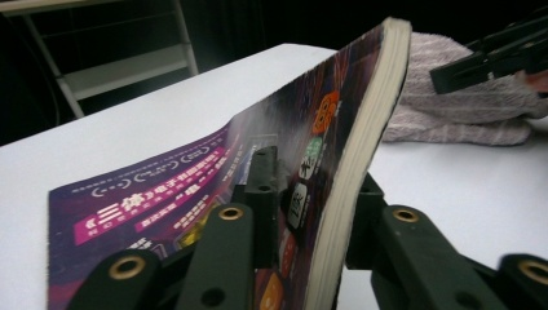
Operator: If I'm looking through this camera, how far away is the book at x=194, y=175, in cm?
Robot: 25.1 cm
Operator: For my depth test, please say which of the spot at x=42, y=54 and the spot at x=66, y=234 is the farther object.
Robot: the spot at x=42, y=54
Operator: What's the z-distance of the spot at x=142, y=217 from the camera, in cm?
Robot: 21.3 cm
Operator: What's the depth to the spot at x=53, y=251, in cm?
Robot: 19.5 cm
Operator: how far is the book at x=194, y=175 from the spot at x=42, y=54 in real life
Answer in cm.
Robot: 163.9 cm
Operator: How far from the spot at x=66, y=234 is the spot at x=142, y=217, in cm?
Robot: 5.4 cm
